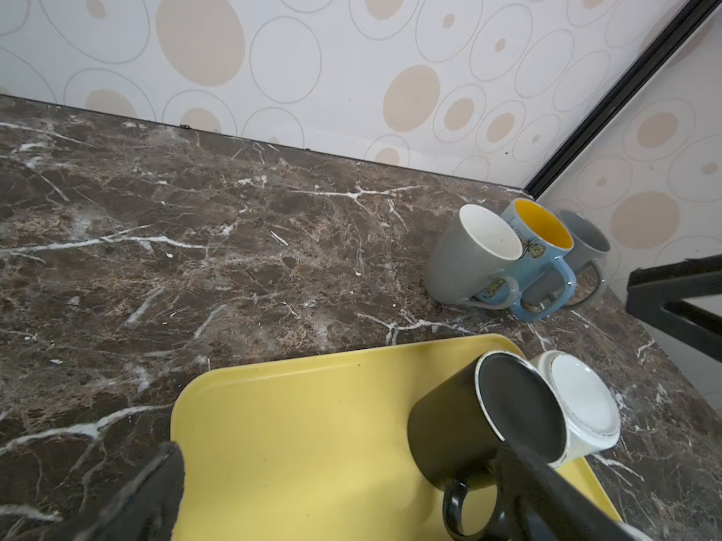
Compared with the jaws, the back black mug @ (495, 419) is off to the right.
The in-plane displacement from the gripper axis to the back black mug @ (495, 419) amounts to 105 millimeters to the right and 85 millimeters down.
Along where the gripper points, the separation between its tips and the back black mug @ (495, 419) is 89 millimeters.
